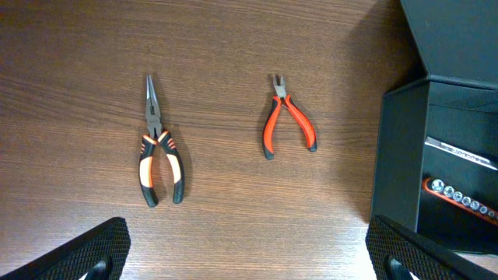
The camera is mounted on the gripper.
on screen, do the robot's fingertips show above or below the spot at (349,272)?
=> above
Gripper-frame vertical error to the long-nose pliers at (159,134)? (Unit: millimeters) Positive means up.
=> -60
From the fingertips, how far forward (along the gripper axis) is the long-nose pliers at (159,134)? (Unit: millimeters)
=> 215
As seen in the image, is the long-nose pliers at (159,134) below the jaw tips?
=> no
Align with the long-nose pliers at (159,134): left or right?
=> left
